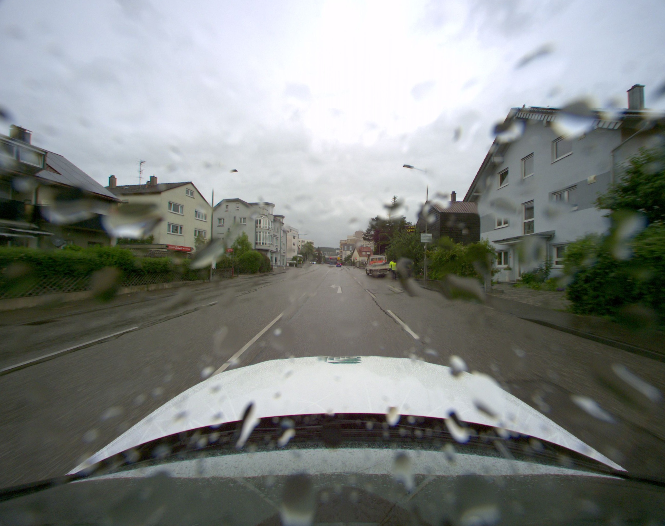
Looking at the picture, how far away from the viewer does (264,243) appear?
44.7 m

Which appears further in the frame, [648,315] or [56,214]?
[56,214]

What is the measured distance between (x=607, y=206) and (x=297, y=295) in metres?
10.7

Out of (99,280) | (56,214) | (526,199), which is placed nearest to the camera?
(99,280)

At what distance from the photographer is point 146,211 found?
29.8 meters

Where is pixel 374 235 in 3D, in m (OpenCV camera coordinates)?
(7.32, -5.05, 48.99)

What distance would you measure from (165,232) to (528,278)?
35850mm

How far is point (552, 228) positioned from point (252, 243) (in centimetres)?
4108

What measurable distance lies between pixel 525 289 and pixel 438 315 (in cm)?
793

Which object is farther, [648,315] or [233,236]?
[233,236]

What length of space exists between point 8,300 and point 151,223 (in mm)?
25662

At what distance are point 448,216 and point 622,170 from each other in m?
22.7

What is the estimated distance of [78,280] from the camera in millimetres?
9803

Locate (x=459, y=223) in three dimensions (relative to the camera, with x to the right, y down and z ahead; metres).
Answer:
(13.73, -4.23, 27.83)

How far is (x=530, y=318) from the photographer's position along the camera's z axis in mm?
6278

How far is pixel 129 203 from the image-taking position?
30.3m

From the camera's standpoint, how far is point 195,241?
115 feet

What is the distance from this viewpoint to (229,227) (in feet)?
149

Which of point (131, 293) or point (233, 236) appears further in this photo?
point (233, 236)

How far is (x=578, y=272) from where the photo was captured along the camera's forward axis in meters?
6.38

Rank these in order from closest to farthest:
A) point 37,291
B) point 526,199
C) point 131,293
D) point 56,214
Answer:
1. point 37,291
2. point 131,293
3. point 526,199
4. point 56,214

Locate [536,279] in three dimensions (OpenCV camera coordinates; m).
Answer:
(10.74, 0.94, 13.41)

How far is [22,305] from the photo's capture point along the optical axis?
8.01m
